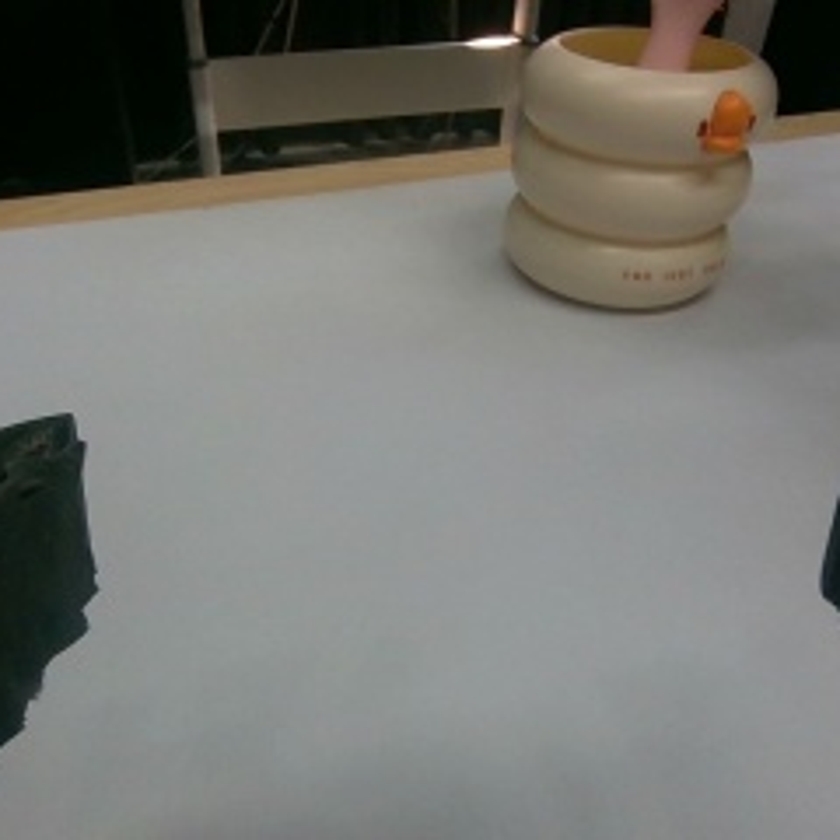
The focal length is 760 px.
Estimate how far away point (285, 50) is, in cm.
178.2
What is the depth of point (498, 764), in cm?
17.5
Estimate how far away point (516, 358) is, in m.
0.31
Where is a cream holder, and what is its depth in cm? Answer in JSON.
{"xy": [628, 148], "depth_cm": 29.2}
